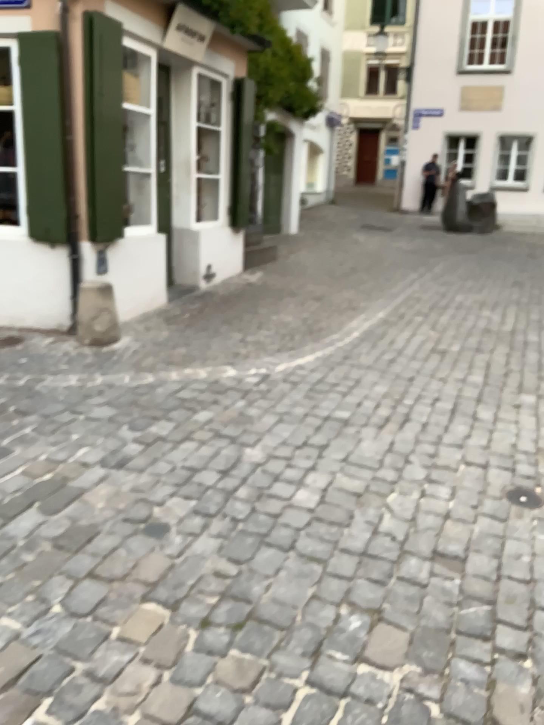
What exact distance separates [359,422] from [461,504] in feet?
3.12

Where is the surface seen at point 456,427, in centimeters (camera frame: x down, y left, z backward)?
(40, -109, -363)

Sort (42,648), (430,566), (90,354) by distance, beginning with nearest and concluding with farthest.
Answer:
(42,648) < (430,566) < (90,354)

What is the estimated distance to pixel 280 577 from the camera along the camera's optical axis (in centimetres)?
227

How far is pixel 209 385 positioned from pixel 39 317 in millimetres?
1822

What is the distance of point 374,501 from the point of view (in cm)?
279

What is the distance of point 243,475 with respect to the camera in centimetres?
296

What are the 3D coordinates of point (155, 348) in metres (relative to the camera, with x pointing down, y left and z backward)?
(-0.09, 0.91, -4.74)

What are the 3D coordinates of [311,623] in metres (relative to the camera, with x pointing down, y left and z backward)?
(0.89, -0.13, -2.06)

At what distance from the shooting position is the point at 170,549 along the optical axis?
240cm

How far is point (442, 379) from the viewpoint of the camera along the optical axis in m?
4.46

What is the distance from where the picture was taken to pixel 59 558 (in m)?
2.32

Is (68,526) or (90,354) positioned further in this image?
(90,354)

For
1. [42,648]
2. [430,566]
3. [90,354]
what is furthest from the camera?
[90,354]

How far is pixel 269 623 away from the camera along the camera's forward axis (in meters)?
2.06

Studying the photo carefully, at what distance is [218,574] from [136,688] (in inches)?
22.1

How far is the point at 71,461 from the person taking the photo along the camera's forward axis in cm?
302

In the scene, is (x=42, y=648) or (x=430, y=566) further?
(x=430, y=566)

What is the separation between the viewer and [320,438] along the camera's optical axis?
3.39m

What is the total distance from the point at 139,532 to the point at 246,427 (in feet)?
3.63

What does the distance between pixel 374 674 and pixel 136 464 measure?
62.5 inches

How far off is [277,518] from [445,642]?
860 millimetres
